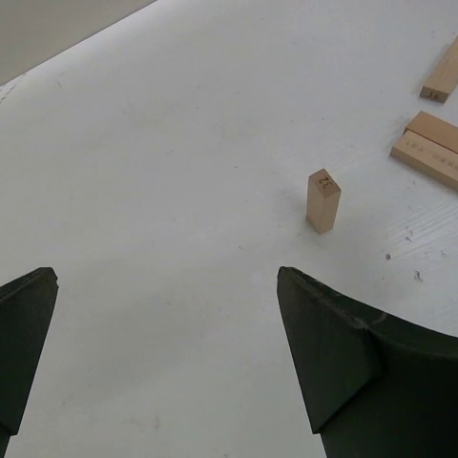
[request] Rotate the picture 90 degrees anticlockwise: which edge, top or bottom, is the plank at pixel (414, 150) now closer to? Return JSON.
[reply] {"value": "top"}
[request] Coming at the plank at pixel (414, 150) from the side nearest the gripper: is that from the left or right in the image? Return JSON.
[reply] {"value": "left"}
